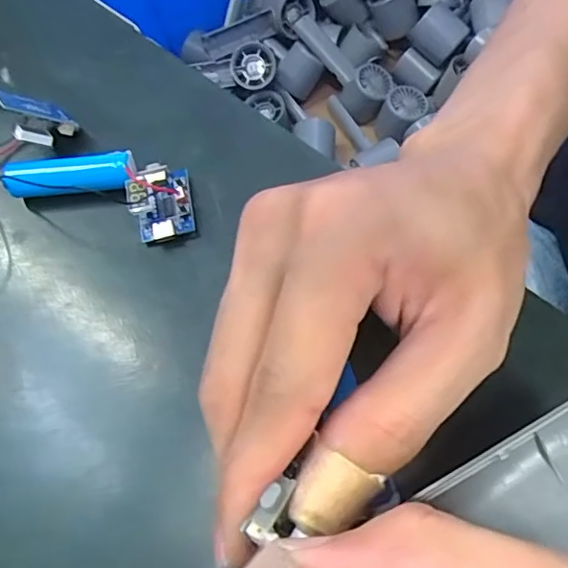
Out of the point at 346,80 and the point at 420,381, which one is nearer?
the point at 420,381

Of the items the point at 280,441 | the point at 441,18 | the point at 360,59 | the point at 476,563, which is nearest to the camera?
the point at 476,563

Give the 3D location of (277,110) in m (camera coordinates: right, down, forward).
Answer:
(-0.008, -0.223, 0.707)

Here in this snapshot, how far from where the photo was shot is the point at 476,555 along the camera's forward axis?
9.9cm

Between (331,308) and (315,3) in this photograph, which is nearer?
(331,308)

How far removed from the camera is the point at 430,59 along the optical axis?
2.261ft

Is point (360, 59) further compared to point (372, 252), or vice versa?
point (360, 59)

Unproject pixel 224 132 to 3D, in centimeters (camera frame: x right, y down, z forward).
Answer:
(-2.6, -6.5, 23.4)

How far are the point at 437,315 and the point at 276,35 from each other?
67.8 cm

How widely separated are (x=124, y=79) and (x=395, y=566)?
9.43 inches

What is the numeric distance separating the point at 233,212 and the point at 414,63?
22.64 inches

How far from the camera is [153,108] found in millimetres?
246

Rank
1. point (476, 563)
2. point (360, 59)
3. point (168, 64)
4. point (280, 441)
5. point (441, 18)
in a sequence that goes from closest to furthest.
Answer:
1. point (476, 563)
2. point (280, 441)
3. point (168, 64)
4. point (441, 18)
5. point (360, 59)

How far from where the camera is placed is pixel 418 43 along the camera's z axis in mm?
684

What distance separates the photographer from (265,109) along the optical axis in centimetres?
71.2

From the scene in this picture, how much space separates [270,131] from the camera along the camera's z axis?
23.1 cm

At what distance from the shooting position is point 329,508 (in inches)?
4.77

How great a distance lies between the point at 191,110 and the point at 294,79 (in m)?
0.537

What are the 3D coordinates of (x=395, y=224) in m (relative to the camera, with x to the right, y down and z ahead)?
(0.025, -0.013, 0.125)

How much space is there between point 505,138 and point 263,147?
0.316ft

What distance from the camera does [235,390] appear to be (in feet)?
0.433

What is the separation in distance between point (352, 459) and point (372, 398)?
15mm

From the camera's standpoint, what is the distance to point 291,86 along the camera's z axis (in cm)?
74.1
